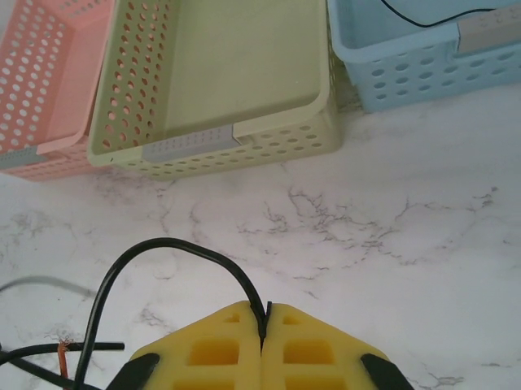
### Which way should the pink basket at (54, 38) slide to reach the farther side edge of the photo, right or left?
right

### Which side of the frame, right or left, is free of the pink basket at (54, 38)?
right

